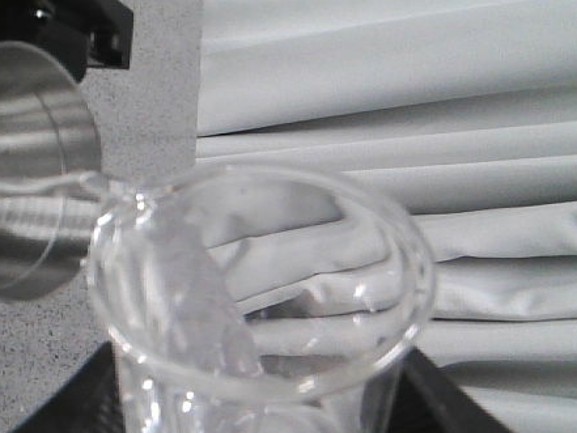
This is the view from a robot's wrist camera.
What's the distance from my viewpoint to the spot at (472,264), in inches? 21.3 in
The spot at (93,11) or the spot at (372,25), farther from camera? the spot at (372,25)
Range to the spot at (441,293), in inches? 20.9 in
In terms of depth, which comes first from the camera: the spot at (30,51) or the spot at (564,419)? the spot at (30,51)
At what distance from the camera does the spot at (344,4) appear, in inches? 26.1 in
